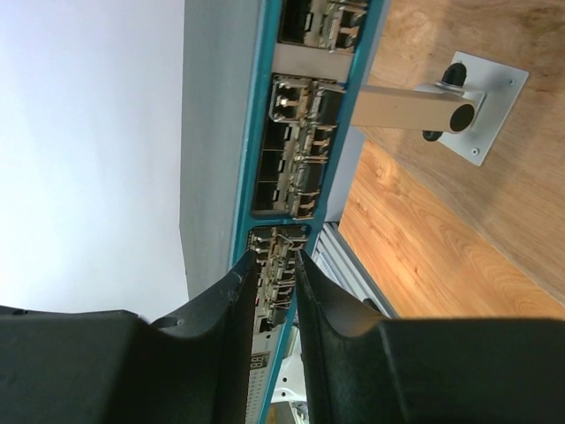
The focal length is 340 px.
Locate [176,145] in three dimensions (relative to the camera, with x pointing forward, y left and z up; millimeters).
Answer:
(577, 173, 110)

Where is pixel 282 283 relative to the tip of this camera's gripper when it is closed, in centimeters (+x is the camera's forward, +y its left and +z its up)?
(2.0, -0.3, -1.6)

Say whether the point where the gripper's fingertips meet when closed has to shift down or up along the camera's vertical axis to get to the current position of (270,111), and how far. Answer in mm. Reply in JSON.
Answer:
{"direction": "up", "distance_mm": 56}

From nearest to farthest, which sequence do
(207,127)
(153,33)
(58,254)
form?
1. (207,127)
2. (153,33)
3. (58,254)

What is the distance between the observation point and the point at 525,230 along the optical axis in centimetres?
33.0

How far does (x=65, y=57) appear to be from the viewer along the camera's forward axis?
0.462 metres

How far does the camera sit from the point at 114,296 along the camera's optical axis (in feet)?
2.317

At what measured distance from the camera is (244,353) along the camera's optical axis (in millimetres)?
88

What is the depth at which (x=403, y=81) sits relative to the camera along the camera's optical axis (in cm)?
49.0

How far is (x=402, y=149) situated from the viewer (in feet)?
1.635

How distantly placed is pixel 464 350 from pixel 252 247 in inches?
4.99

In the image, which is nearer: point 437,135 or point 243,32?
point 243,32

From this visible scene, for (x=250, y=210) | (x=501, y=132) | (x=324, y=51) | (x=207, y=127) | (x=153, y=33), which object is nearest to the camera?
(x=324, y=51)

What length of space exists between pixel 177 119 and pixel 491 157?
0.447 meters

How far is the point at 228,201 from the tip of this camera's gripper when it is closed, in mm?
35

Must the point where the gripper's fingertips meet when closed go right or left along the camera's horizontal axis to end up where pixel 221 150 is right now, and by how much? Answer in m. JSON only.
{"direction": "left", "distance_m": 0.028}

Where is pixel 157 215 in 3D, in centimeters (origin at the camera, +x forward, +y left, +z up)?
(63.6, 22.5, -1.0)

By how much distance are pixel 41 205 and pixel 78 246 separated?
98 mm

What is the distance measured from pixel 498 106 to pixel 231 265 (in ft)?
1.127

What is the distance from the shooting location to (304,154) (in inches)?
5.27

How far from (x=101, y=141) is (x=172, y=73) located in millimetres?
156

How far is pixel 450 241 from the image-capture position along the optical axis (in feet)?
1.427

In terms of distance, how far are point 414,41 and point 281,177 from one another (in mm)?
430

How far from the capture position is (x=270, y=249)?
0.156 m

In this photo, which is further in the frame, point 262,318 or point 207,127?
point 207,127

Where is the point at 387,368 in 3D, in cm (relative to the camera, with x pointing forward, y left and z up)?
(3.4, -1.1, -1.6)

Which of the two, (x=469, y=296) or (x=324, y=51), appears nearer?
(x=324, y=51)
